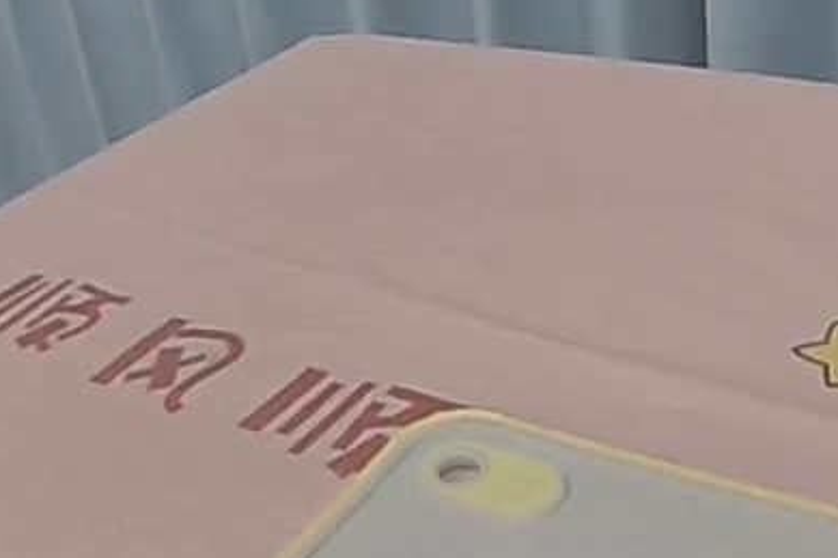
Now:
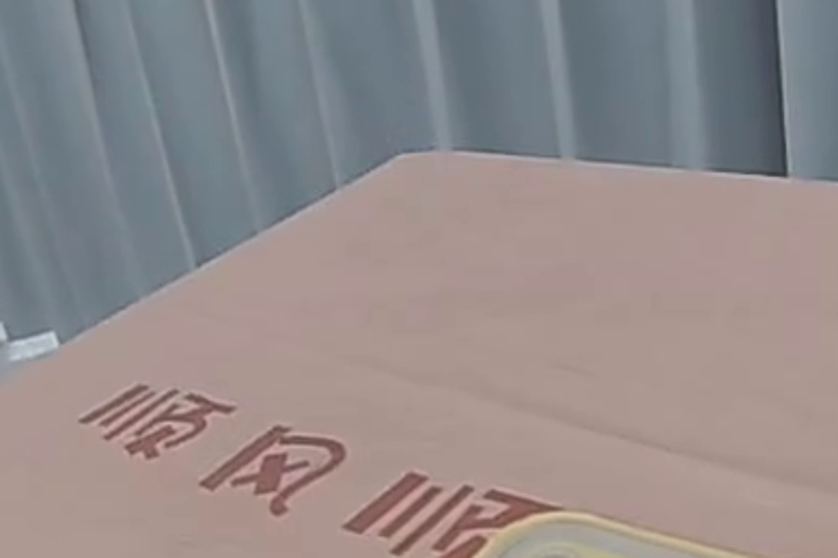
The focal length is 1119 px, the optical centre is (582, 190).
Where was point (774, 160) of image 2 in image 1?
[693, 51]
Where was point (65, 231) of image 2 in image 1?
out of view
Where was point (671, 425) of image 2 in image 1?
[583, 321]
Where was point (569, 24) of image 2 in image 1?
out of view
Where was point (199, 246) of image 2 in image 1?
[109, 134]
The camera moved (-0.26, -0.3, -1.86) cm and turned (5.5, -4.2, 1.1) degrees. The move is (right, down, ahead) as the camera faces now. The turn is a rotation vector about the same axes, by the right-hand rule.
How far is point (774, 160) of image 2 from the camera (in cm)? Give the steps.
In image 1: (693, 51)
Lens distortion: small
Without the rotation = (693, 51) rotated by (-5.5, 4.2, -1.1) degrees = (774, 155)
Parallax in y = 155 - 160 = -5 px, too small to triangulate
Depth ≈ 117.0 cm
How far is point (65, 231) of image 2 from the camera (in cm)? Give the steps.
In image 1: out of view, so can't triangulate
Depth ≈ 199.3 cm
